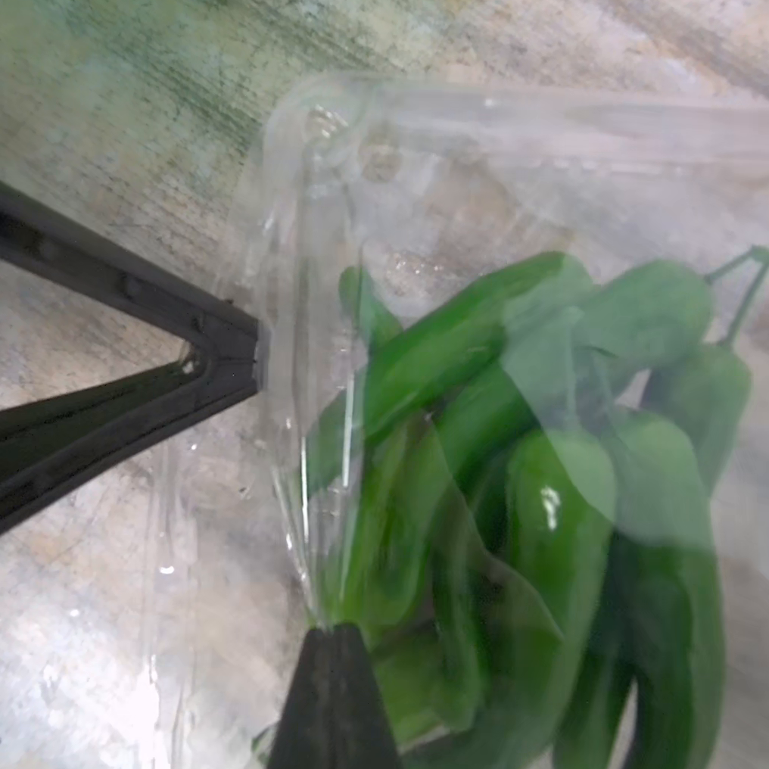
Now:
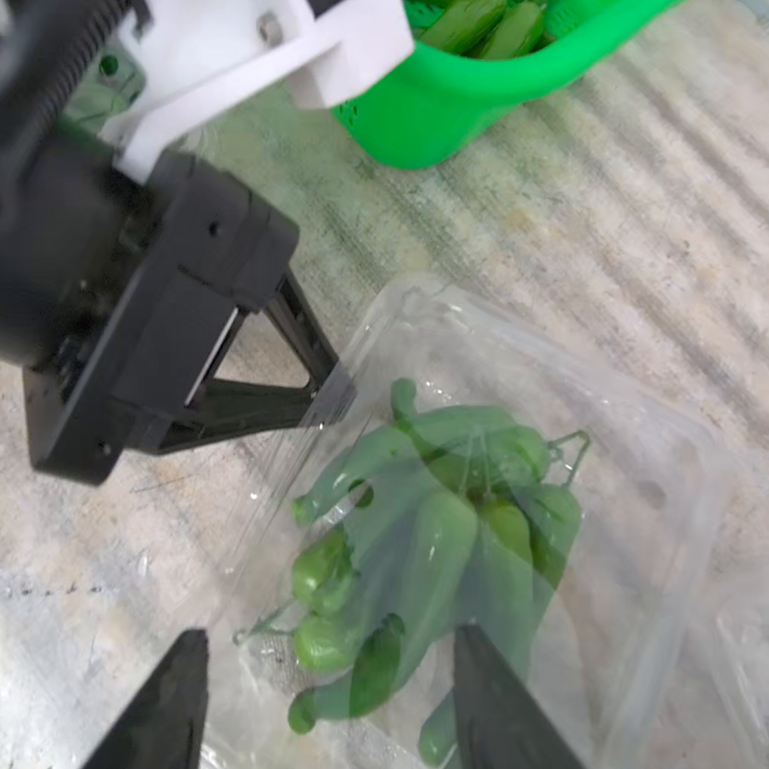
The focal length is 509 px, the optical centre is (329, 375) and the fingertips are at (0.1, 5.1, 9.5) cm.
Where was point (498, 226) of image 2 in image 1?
[437, 7]
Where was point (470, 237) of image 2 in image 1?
[398, 39]
